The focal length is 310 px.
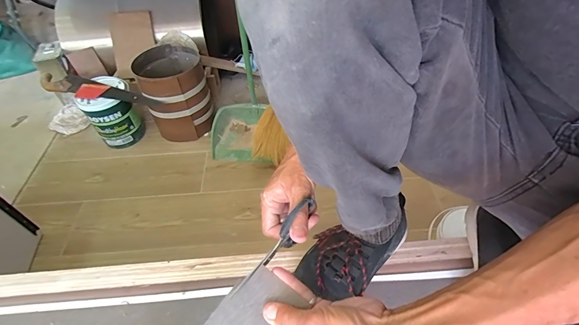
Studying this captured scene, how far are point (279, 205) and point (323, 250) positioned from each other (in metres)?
0.12

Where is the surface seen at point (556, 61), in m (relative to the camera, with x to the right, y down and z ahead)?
(0.174, -0.066, 0.204)

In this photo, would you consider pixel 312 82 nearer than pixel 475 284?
Yes

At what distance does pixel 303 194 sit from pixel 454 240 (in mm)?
322

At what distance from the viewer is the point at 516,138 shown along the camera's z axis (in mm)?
309

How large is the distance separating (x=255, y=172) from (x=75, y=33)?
101.8 cm

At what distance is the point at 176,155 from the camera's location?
4.205 feet

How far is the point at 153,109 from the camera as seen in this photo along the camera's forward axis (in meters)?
1.17

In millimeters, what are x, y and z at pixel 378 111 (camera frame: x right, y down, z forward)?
(58, -34, 205)

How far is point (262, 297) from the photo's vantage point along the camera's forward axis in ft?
1.07

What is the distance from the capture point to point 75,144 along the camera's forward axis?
4.352 ft

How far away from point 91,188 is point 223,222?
21.00 inches

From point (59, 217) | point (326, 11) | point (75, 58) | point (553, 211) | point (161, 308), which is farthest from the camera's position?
point (75, 58)

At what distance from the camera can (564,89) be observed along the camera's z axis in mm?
225

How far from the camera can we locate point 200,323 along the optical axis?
0.49 m

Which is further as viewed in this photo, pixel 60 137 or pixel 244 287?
pixel 60 137

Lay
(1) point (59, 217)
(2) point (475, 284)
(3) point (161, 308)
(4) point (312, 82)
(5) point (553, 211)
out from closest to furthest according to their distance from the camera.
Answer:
(4) point (312, 82), (2) point (475, 284), (5) point (553, 211), (3) point (161, 308), (1) point (59, 217)

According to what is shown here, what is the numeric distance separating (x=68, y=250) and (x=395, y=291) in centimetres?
102.1

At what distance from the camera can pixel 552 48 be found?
0.638ft

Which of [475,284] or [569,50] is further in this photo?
[475,284]

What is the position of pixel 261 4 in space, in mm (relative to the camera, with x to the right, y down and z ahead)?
(-14, -77, 151)

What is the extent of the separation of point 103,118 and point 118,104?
2.91 inches

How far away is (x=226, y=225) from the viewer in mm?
1054
